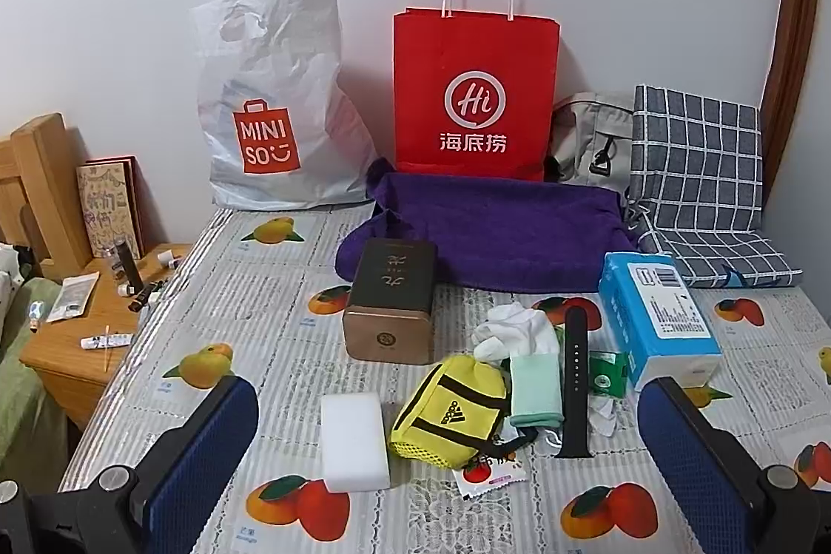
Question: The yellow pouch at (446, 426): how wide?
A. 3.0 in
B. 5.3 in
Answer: A

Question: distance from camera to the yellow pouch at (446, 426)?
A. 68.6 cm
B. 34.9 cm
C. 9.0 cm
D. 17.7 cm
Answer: B

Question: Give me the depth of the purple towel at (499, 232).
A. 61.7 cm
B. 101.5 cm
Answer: A

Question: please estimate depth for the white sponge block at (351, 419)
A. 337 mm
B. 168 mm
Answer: A

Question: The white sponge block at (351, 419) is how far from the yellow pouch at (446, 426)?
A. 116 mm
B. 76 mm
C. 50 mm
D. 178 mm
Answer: B

